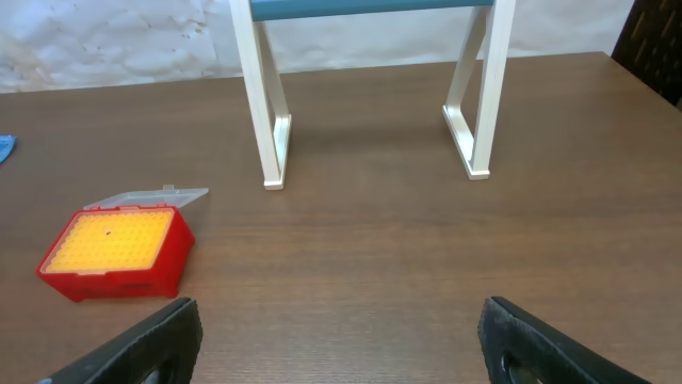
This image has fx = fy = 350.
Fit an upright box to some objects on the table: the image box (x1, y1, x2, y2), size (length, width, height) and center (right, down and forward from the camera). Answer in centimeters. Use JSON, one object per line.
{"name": "red pipette tip box", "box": [36, 188, 208, 302], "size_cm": [15.8, 12.7, 6.1], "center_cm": [-24.0, 4.5, 41.1]}

